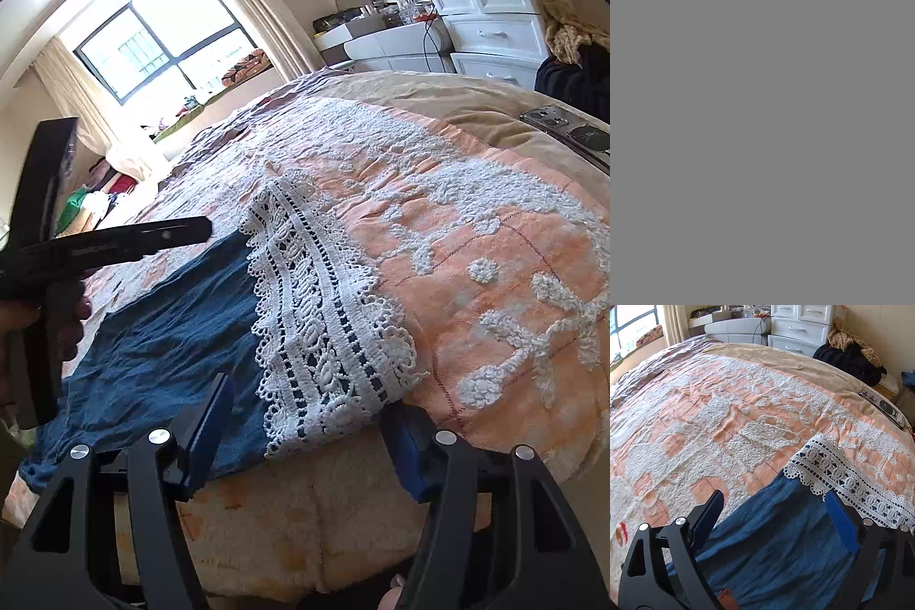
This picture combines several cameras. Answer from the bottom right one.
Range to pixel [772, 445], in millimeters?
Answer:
Roughly 203 mm.
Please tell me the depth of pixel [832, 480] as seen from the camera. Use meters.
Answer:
Roughly 0.148 m.
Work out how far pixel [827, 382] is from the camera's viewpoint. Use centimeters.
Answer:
Roughly 29.3 cm.
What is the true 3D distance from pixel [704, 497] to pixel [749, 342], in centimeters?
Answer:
Roughly 151.1 cm.
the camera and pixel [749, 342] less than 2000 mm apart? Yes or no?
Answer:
Yes.
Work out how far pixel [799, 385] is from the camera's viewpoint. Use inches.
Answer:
Roughly 11.2 in.
